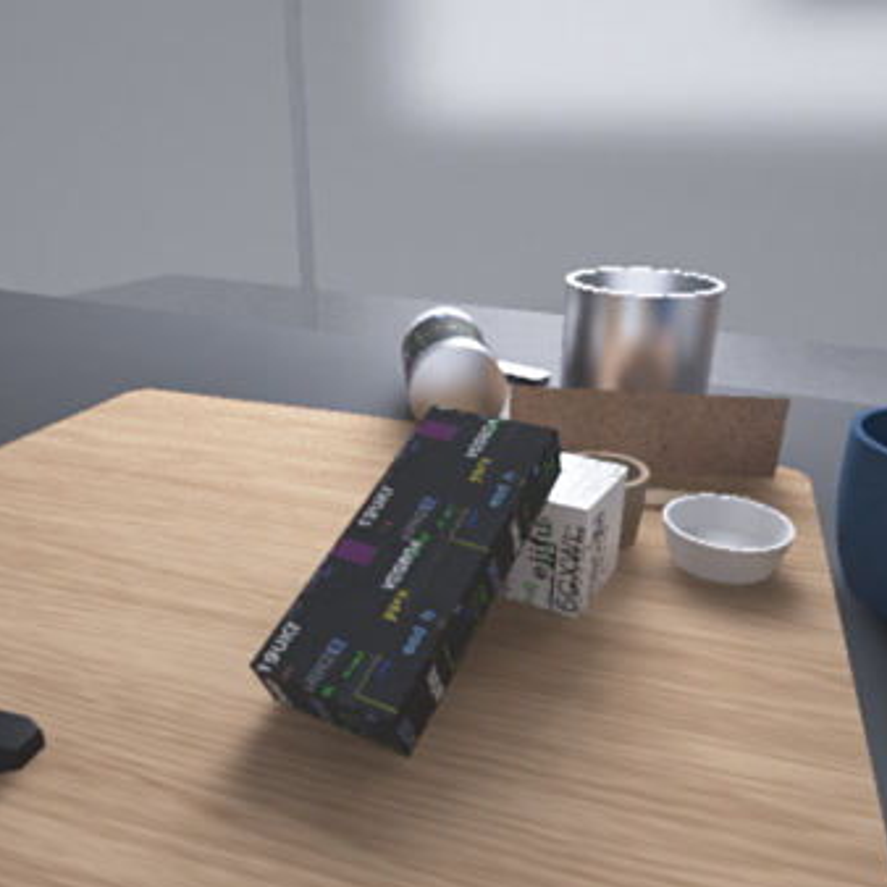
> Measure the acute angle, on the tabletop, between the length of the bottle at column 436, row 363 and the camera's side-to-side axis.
85 degrees
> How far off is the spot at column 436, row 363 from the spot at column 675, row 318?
13 cm
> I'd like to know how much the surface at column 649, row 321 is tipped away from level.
90 degrees
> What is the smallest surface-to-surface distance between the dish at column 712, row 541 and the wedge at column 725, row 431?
7 cm
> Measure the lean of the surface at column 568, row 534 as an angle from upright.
0 degrees
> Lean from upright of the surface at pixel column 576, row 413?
0 degrees
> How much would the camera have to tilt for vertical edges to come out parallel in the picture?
21 degrees
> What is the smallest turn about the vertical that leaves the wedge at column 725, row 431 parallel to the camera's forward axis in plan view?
83 degrees
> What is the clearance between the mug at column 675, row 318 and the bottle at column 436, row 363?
4 cm
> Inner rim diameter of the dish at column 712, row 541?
5 cm
